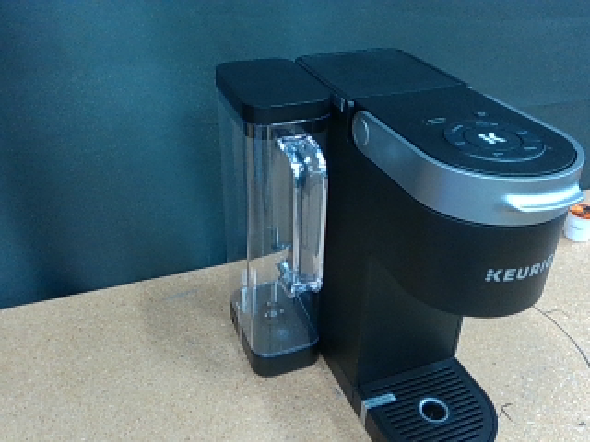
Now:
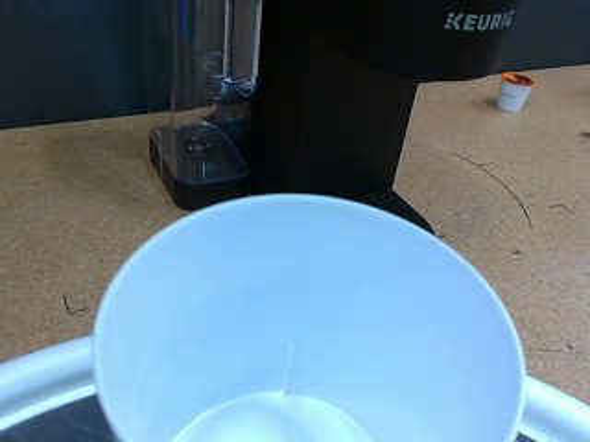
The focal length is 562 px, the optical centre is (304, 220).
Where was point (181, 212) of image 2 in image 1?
[257, 379]
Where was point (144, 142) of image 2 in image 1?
[226, 297]
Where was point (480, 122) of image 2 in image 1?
hidden
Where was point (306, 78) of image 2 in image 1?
[367, 284]
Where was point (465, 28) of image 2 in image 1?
[505, 279]
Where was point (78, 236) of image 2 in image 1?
[168, 409]
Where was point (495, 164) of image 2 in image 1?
[561, 311]
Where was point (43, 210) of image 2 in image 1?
[139, 380]
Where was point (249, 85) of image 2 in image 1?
[316, 287]
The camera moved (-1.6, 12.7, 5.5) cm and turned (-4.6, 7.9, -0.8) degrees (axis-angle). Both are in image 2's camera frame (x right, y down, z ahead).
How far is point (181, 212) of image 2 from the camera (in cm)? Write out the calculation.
Same point in image 1: (257, 379)
Lens distortion: small
With the camera's turn undone = (257, 379) rotated by (4.6, -7.9, 0.8) degrees = (177, 333)
Parallax in y = 333 - 212 = 121 px
Pixels from centre = 333 - 220 = 113 px
Depth = (focal length * move down - pixels from centre * move ahead) / parallax = (562 * 12.7 - 113 * 5.5) / 121 = (7137.4 - 621.5) / 121 = 6515.9 / 121 = 53.9 cm
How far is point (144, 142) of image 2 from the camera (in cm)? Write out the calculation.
Same point in image 1: (226, 297)
Lens distortion: small
With the camera's turn undone = (226, 297) rotated by (4.6, -7.9, 0.8) degrees = (145, 251)
Parallax in y = 251 - 142 = 109 px
Pixels from centre = 251 - 220 = 31 px
Depth = (focal length * move down - pixels from centre * move ahead) / parallax = (562 * 12.7 - 31 * 5.5) / 109 = (7137.4 - 170.5) / 109 = 6966.9 / 109 = 63.9 cm
